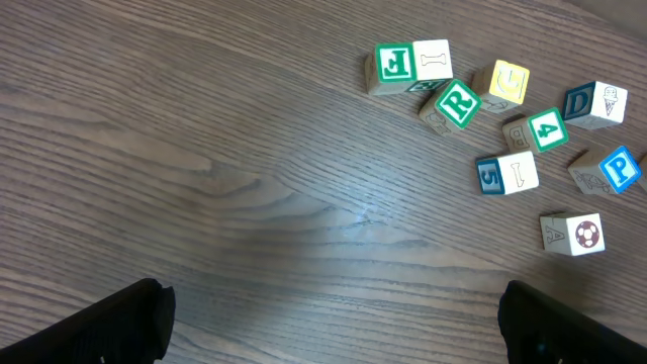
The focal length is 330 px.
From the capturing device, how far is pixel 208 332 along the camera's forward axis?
24.6 centimetres

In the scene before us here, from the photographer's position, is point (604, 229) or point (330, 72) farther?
point (604, 229)

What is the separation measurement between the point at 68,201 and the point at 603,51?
478 mm

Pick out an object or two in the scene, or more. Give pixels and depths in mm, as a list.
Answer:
- loose cubes (505, 132): 284 mm

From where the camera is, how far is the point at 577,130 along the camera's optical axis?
11.81 inches

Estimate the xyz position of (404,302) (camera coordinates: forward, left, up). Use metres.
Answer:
(0.269, -0.065, -0.098)

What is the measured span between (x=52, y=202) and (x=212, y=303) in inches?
5.42

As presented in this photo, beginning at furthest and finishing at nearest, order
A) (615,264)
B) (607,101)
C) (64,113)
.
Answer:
(615,264) → (607,101) → (64,113)

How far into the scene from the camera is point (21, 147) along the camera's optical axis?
0.235 meters

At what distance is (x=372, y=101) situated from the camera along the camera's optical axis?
10.78 inches

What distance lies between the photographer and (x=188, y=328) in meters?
0.244

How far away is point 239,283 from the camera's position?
0.251 m

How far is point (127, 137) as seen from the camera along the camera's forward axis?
24.6 cm

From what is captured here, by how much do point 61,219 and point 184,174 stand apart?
92 mm

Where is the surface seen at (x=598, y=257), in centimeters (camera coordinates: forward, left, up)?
(29.6, -25.0, -6.7)

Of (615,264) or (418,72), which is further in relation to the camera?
(615,264)

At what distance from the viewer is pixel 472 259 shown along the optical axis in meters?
0.279

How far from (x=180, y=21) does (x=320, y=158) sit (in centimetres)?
15.4
